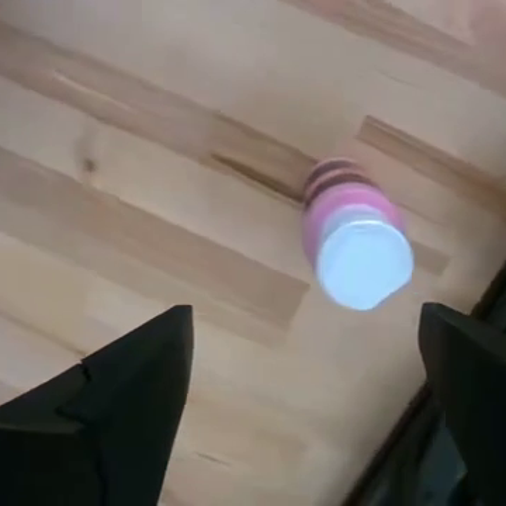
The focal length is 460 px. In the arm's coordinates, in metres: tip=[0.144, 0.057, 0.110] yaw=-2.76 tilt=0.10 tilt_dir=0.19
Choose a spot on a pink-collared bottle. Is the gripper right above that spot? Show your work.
Pink-collared bottle: pixel (359, 253)
Spot straight below the gripper: (320, 289)
Gap right in the picture ≈ 0.011 m
Gap up in the picture ≈ 0.011 m
Picture right, in the arm's axes = (cos(yaw), sin(yaw)) = (cos(-2.76), sin(-2.76)) = (-0.928, -0.372)
Picture up, in the arm's axes = (-sin(yaw), cos(yaw)) = (0.372, -0.928)
Move = gap right × picture right + gap up × picture up = 0.011 × (-0.928, -0.372) + 0.011 × (0.372, -0.928) = (-0.006, -0.014) m
Goal = tip + move = (0.144, 0.057) + (-0.006, -0.014) = (0.138, 0.043) m
Length of the move = √((-0.006)² + (-0.014)²) = 0.015 m
Lined up (within 0.02 m)? 0.015 < 0.02, so yes
